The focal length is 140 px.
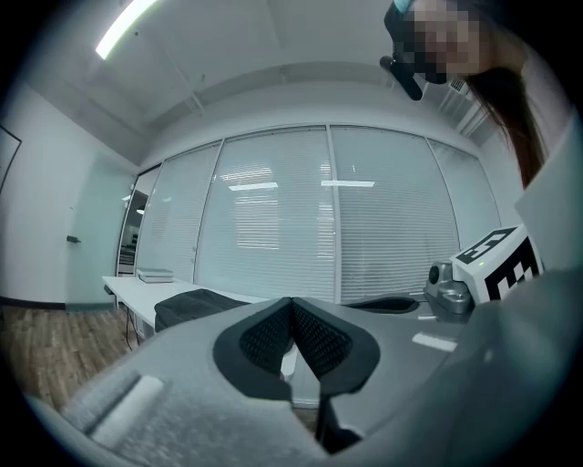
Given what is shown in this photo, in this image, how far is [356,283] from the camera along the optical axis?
0.81m

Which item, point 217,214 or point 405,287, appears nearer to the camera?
point 405,287

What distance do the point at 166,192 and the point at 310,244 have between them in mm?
1766

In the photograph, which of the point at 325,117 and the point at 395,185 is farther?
the point at 325,117

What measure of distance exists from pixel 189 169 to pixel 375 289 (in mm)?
2131

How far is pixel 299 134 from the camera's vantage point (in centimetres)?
117.6

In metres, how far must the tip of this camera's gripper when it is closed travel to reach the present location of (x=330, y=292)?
0.83

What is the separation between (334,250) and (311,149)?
35.25 inches

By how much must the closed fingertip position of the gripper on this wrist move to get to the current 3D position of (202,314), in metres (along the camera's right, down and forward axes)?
(-0.303, 0.224, 0.263)

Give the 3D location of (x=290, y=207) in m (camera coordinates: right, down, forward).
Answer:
(-0.005, -0.177, 1.000)

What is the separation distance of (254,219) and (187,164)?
4.137ft

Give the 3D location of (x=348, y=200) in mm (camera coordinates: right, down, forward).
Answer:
(419, -228, 941)

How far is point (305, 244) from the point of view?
36.21 inches

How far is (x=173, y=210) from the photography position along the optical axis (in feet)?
3.90

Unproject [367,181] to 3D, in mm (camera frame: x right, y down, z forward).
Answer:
(599, -395, 955)

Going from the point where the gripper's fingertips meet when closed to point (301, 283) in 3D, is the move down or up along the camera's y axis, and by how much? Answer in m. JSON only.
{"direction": "down", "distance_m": 0.285}

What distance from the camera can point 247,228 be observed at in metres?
1.01

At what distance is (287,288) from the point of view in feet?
2.85

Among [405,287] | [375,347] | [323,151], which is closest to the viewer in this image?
[375,347]

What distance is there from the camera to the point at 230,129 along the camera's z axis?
1.33 meters

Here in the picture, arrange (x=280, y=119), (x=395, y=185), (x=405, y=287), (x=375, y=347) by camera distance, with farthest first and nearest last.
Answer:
(x=280, y=119) > (x=395, y=185) > (x=405, y=287) > (x=375, y=347)

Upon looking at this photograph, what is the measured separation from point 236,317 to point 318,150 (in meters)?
1.31

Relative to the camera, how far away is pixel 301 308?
3.71 inches

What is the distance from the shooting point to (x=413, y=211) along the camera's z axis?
33.28 inches

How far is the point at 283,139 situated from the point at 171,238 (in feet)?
4.83

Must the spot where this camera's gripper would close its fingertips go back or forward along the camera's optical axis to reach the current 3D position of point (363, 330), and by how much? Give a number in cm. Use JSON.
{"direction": "back", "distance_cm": 5.7}

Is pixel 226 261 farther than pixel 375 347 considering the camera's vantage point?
Yes
